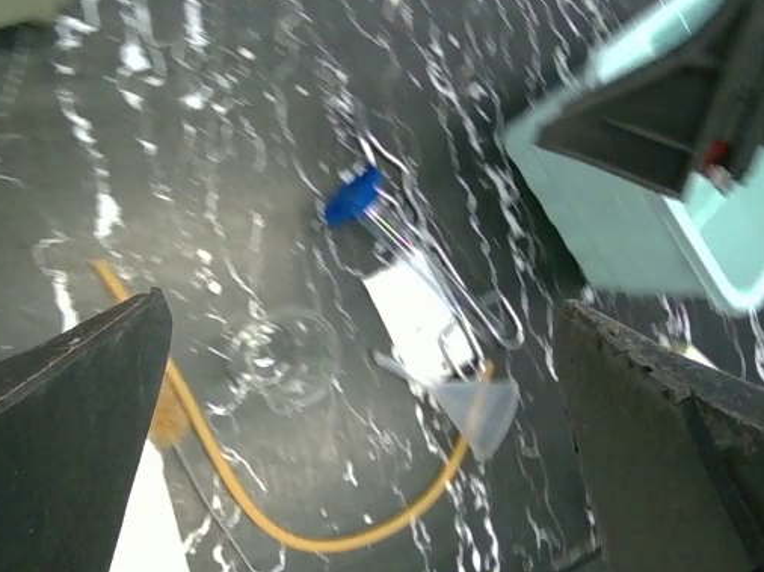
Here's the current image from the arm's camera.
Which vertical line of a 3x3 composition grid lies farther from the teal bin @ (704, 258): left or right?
Left.
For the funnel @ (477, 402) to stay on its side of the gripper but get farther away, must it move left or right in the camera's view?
Right.
